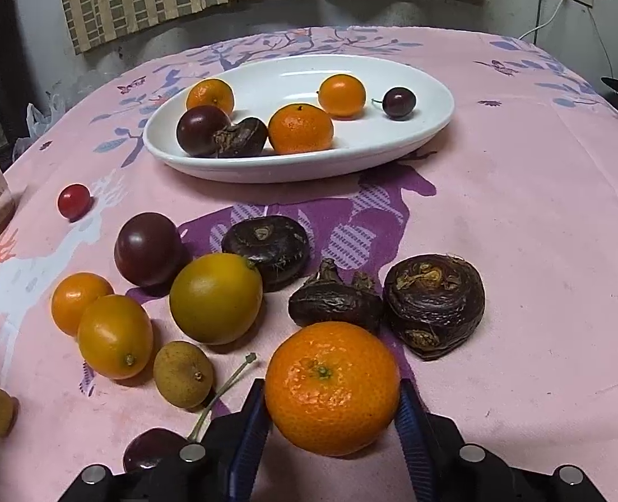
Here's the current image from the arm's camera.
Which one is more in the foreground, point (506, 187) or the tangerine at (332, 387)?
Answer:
That's the tangerine at (332, 387).
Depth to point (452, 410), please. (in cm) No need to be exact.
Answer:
Estimated at 11 cm.
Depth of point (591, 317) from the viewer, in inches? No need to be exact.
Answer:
About 5 in from the camera.
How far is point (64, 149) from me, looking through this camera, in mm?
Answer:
Close to 372 mm.
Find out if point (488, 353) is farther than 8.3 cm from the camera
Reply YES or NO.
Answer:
YES
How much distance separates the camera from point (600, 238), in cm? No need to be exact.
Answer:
The camera is 16 cm from point (600, 238).
